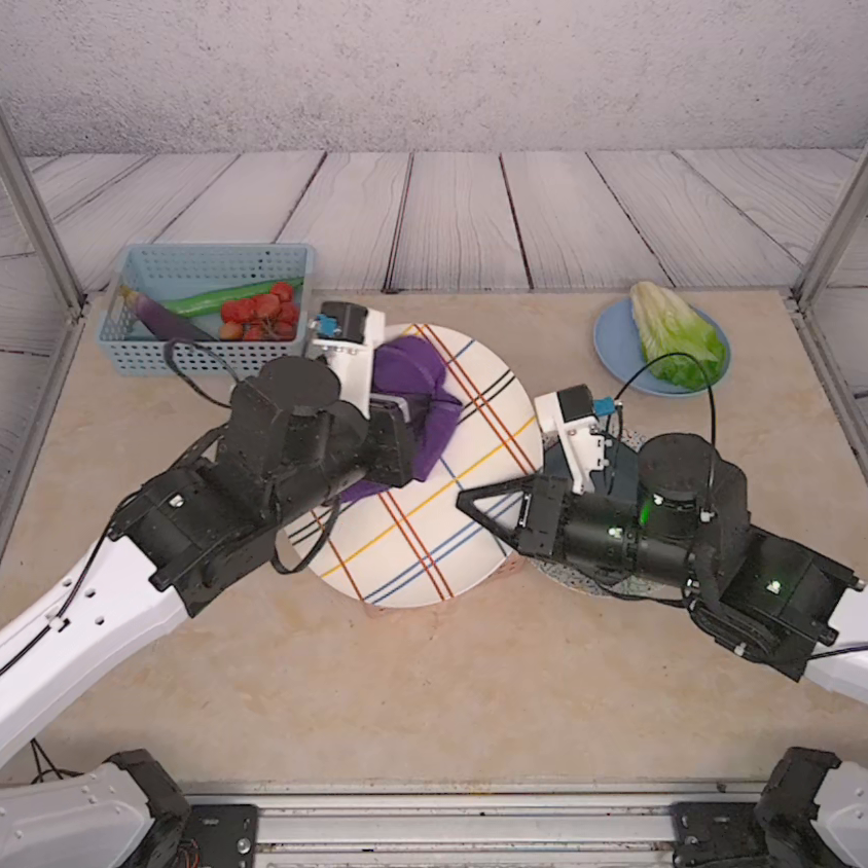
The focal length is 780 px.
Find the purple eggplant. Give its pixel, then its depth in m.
(166, 325), 1.172 m
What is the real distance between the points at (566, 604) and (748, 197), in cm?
65.0
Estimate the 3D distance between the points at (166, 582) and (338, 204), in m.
0.770
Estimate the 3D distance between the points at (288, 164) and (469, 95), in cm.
27.0
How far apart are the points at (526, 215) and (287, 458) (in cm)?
75.3
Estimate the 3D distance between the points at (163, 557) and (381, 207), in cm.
75.7
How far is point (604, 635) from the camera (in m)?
0.889
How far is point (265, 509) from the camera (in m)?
0.517
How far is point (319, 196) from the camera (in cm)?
113.7
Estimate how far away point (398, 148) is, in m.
1.080
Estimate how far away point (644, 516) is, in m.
0.562
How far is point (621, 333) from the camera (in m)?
1.163
